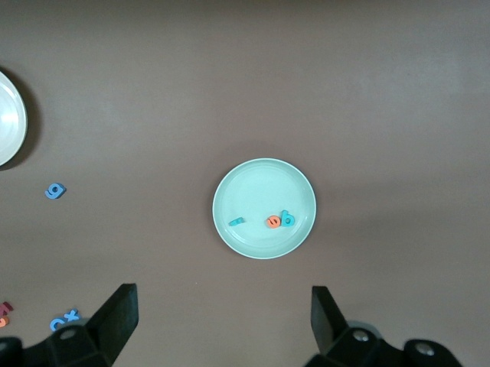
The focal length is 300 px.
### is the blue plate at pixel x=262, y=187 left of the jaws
No.

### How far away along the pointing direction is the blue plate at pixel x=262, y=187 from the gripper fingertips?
It's 42 cm.

